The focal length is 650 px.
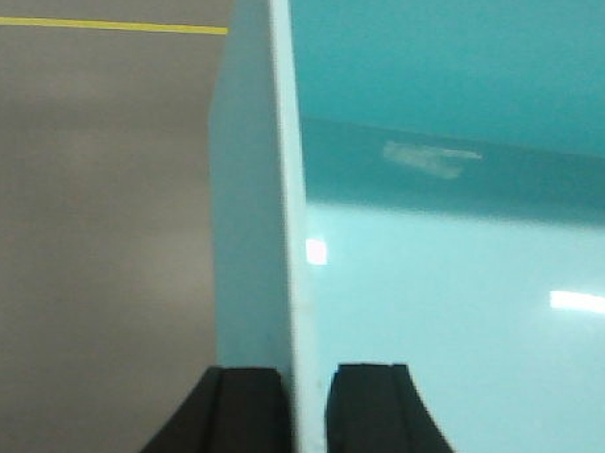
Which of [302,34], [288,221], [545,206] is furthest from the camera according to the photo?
[545,206]

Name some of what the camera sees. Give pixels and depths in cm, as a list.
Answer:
- blue bin (481, 65): 20.7 cm

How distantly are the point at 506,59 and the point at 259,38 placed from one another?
0.102m

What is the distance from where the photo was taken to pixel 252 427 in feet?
0.312

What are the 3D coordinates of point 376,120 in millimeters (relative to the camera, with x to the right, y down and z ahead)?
(26, -38, 230)

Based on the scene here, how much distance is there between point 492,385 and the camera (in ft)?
0.654

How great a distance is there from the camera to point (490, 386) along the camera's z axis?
199 mm

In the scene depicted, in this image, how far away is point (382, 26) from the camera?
0.609 ft

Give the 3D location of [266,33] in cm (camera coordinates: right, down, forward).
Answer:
(-0.7, -3.8, 12.8)

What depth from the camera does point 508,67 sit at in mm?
209

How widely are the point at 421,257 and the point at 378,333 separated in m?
0.035

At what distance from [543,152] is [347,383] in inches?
7.80

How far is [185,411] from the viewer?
0.315ft

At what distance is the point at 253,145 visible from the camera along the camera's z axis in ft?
0.436

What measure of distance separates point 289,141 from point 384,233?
11.1 cm

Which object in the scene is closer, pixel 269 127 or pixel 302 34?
pixel 269 127

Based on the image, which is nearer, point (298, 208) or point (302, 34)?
point (298, 208)

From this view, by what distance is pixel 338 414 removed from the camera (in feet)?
0.315
